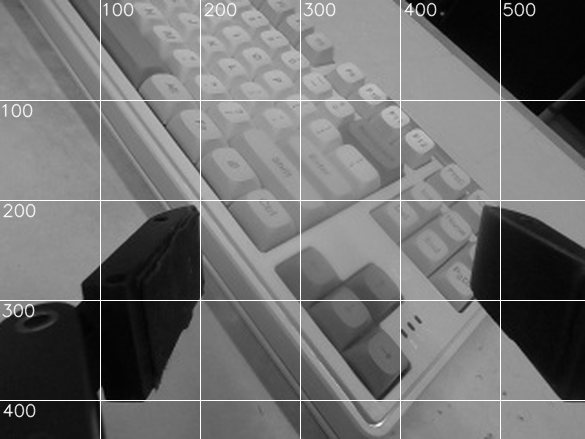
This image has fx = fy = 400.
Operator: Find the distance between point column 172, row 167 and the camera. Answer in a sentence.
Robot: Relative to the camera, point column 172, row 167 sits at a depth of 15.9 cm.
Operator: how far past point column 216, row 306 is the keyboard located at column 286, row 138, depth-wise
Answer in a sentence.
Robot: Taking point column 216, row 306 as the reference, the keyboard located at column 286, row 138 is farther away by 3.2 cm.
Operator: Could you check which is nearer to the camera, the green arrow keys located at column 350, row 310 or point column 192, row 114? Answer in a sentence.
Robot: Weighing the green arrow keys located at column 350, row 310 against point column 192, row 114 for camera distance, the nearer is the green arrow keys located at column 350, row 310.
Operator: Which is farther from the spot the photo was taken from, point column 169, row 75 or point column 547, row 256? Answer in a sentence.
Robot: Depth comparison of point column 169, row 75 and point column 547, row 256: the farther is point column 169, row 75.
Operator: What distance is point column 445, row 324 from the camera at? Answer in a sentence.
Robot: The range from the camera to point column 445, row 324 is 15.8 cm.
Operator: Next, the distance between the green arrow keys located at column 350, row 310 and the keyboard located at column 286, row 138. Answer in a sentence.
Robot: The segment joining the green arrow keys located at column 350, row 310 and the keyboard located at column 286, row 138 has a length of 8.7 cm.
